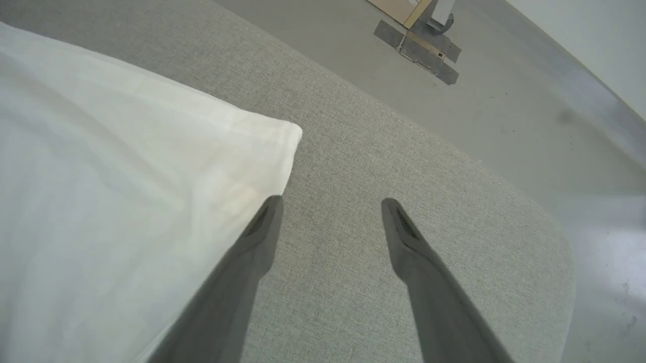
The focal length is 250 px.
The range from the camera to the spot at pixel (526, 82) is 30.7 inches.
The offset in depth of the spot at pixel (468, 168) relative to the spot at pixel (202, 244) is 3.1 inches.
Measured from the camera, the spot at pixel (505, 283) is 9.1 inches away.
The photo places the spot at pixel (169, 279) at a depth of 6.3 inches.
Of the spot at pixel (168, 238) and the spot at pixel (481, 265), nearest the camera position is the spot at pixel (168, 238).
